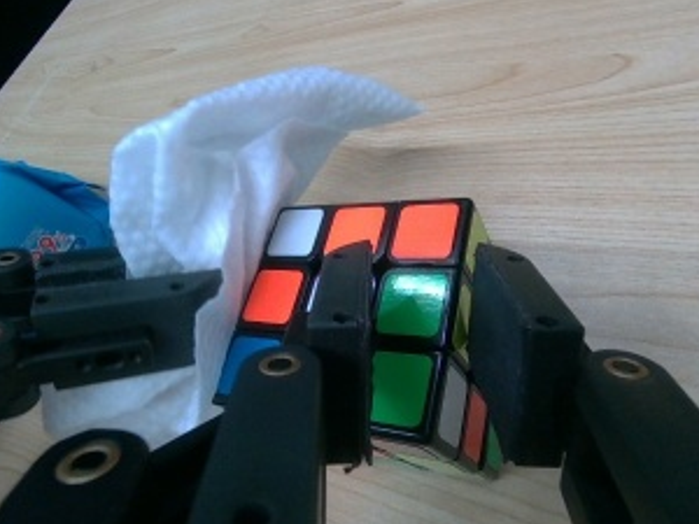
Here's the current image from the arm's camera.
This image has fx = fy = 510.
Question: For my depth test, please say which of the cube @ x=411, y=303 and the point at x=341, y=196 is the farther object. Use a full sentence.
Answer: Of the cube @ x=411, y=303 and the point at x=341, y=196, the one farther from the camera is the point at x=341, y=196.

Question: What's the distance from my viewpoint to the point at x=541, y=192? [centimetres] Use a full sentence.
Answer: In camera coordinates, the point at x=541, y=192 has a depth of 17.4 centimetres.

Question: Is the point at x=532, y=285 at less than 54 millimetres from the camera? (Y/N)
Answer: N

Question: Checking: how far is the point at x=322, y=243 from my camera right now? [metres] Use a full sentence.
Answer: From where the picture was taken, the point at x=322, y=243 is about 0.113 metres away.

